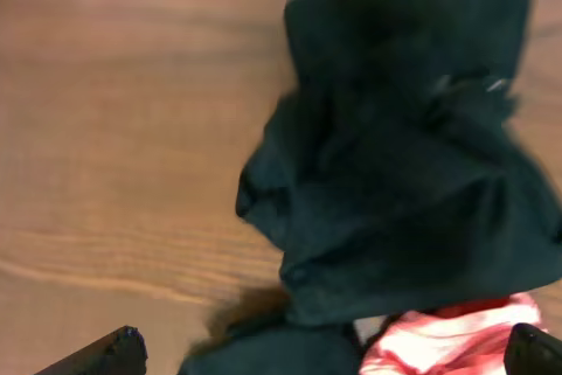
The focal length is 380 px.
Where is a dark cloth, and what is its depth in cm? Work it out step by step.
Position in the image: (401, 199)
Endpoints: (242, 173), (506, 132)
Apparent size = √((506 − 242)² + (173 − 132)²) = 267 px
Real size ≈ 21.0 cm
Depth = focal length × real size ÷ apparent size = 380 × 21.0 ÷ 267 = 29.9 cm
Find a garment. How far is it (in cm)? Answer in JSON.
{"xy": [432, 367], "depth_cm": 28.2}
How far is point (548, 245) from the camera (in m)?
0.283
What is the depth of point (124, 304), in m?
0.346
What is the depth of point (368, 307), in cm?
28.5
